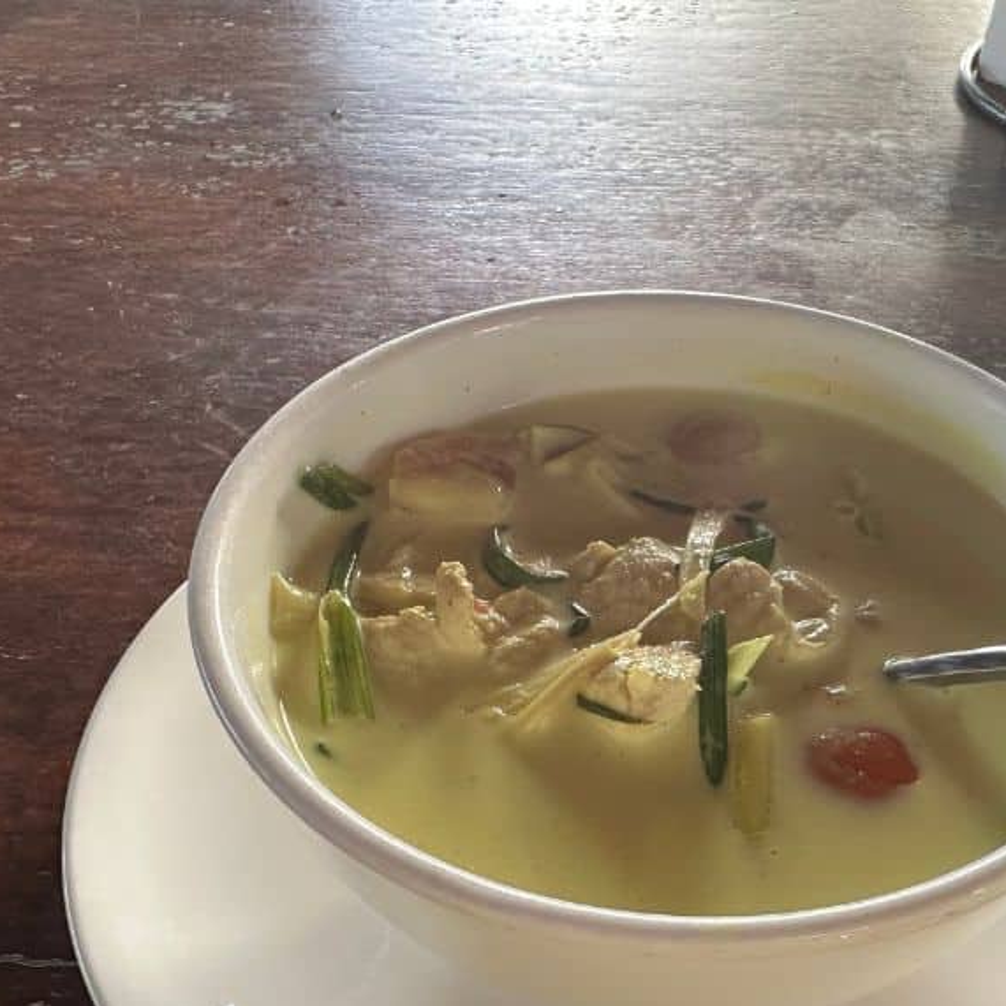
Q1. Does the bowl rim at (649, 924) or the point at (256, 474) sit farther from the camera?
A1. the point at (256, 474)

Q2. distance the bowl of soup at (673, 647) and the bowl rim at (649, 924)
No need to be exact. Don't use digits.
A2. nine centimetres

Q3. Need depth of the bowl of soup at (673, 647) from the camera. No need to be exact. Don't use digits.
A3. forty centimetres

Q4. Guess how far the sliced green onion at (714, 696) is from the lens. No need to be exact. Don't use digits.
A4. thirty-nine centimetres

Q5. Let me know the depth of the point at (724, 421). No need to be exact. Don't use digits.
A5. forty-six centimetres

